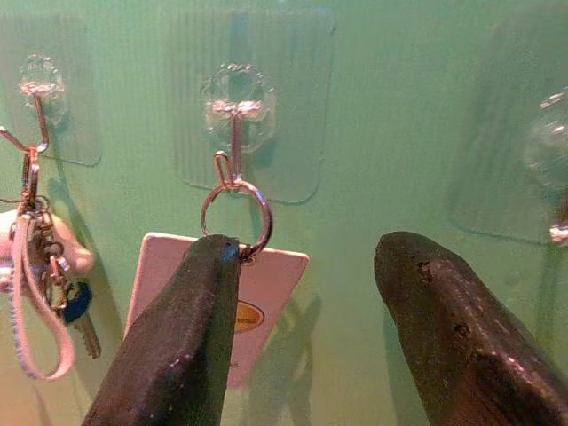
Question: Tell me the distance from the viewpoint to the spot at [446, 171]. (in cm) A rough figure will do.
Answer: 10

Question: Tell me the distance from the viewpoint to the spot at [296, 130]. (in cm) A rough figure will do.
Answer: 12

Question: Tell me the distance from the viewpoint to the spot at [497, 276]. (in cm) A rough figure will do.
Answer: 11

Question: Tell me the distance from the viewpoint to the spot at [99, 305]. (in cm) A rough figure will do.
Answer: 19

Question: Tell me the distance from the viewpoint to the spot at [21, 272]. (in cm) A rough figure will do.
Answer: 14

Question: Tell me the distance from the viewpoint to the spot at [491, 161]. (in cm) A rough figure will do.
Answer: 10

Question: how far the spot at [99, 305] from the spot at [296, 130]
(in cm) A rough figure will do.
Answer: 14

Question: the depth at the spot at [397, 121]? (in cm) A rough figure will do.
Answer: 10

